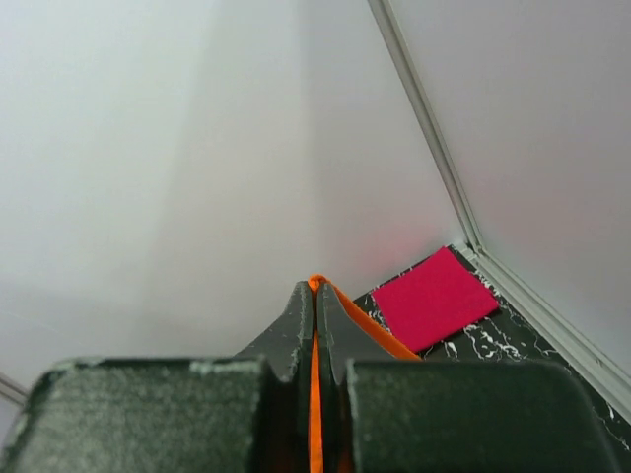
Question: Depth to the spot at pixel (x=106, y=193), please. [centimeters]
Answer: About 78.0 centimeters

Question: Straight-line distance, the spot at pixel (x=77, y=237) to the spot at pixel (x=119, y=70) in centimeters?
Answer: About 36.4 centimeters

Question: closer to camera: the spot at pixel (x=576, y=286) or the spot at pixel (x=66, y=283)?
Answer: The spot at pixel (x=576, y=286)

